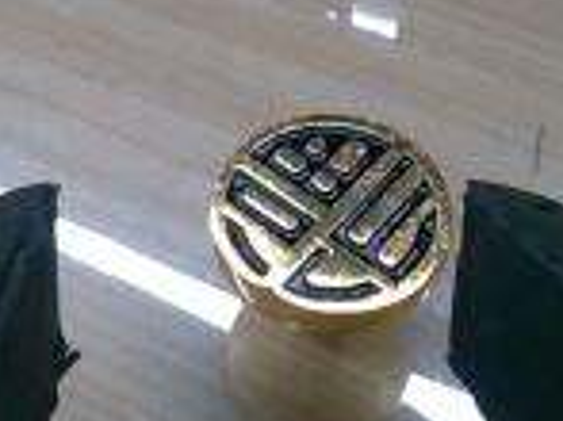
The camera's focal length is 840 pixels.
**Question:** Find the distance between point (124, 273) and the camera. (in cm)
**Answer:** 14 centimeters.

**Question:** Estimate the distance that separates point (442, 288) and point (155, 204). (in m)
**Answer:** 0.05 meters.

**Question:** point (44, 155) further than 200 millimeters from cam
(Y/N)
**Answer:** N.

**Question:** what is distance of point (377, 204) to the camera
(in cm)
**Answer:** 10 centimeters.

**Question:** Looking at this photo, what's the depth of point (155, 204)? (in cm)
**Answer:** 15 centimeters.

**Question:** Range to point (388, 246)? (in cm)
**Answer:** 10 centimeters.

